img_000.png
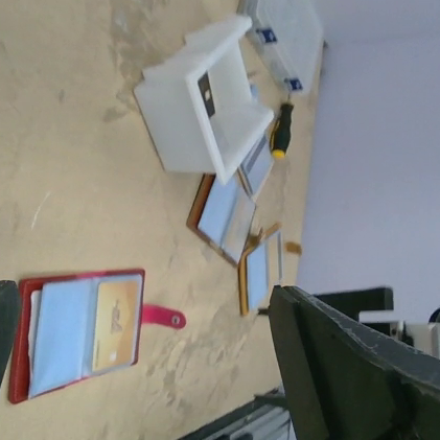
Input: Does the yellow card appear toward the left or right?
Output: left
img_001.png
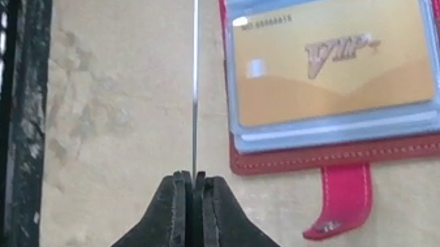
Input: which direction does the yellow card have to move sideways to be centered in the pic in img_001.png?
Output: left
